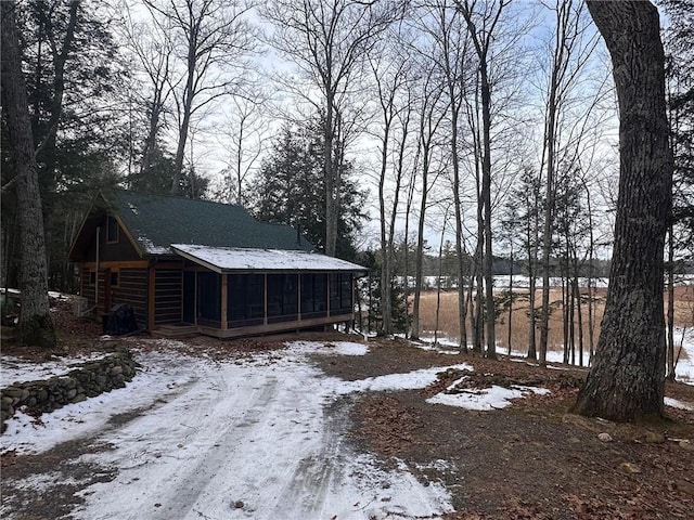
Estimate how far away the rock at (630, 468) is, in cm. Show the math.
Opposite edges: (620, 465), (640, 471)
True span ≈ 19.8 cm
Apparent span = √((640 - 620)² + (471 - 465)²) = 21 px
Focal length ≈ 410 px
Distance from the camera = focal length × true span / apparent span = 410 × 19.8 / 21 = 386.6 cm
